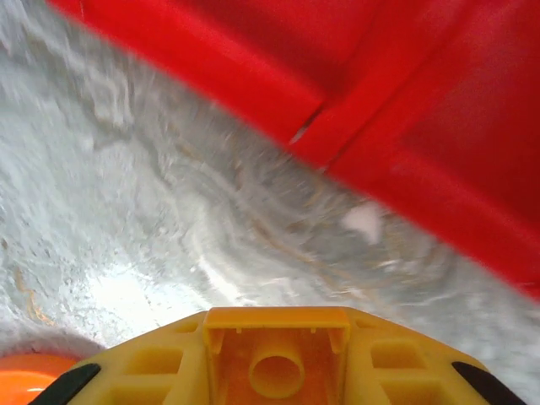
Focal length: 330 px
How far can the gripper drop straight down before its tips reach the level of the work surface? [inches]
2.9 inches
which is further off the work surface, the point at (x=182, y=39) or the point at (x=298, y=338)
The point at (x=298, y=338)
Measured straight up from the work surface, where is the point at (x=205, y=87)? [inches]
1.1 inches
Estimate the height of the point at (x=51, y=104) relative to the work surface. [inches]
0.0 inches
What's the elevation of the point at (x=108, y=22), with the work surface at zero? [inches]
1.2 inches
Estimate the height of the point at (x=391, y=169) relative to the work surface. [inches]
1.7 inches
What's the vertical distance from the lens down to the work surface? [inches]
6.3 inches
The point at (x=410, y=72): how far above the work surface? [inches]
2.7 inches
